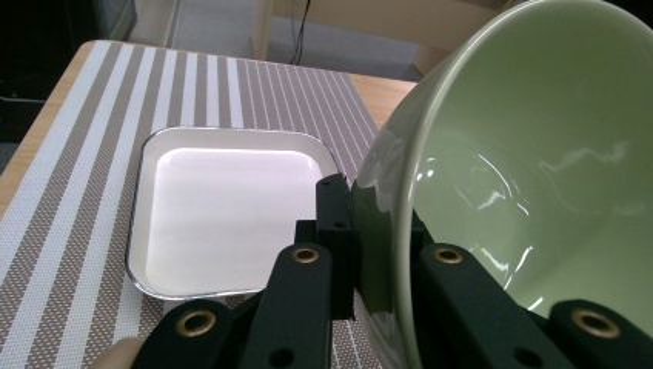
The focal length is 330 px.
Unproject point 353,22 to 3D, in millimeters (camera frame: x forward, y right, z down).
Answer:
(1531, 132, -745)

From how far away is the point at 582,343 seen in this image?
52 mm

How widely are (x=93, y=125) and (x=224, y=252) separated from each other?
164mm

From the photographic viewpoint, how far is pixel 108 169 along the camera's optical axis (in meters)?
0.244

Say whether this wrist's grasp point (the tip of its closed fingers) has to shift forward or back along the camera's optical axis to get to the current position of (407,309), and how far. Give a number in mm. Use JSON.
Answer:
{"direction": "back", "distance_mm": 46}

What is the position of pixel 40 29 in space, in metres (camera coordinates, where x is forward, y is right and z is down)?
(1.010, -0.866, -0.470)

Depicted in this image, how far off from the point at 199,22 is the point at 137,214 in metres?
2.145

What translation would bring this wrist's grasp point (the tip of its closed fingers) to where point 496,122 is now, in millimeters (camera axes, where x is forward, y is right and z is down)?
(43, 70, -36)

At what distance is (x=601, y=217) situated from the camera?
0.513 ft

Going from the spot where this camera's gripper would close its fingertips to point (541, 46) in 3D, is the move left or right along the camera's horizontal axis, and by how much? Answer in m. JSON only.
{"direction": "right", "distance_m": 0.063}

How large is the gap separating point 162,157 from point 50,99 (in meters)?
0.118

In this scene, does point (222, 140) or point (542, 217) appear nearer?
point (542, 217)

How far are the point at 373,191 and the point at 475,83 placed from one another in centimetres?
7.7

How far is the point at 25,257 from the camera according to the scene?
0.614 feet

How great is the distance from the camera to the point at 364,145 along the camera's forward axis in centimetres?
35.2

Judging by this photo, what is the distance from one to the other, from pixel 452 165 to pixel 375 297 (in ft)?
0.324

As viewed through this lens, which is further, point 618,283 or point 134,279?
point 134,279

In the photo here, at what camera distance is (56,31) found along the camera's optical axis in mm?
1016

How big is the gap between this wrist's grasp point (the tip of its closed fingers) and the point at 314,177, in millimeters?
182

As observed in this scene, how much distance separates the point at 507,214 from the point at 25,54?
1.459 meters

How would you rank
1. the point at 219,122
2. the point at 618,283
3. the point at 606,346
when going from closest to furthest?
the point at 606,346, the point at 618,283, the point at 219,122

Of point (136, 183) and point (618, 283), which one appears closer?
point (618, 283)

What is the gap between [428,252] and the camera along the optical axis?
72mm

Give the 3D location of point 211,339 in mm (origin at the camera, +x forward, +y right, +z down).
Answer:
(54, -18, 25)

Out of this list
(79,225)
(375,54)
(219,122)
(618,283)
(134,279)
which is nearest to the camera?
(618,283)

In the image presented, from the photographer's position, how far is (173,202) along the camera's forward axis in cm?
23.8

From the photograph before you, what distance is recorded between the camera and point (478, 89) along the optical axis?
13.4 centimetres
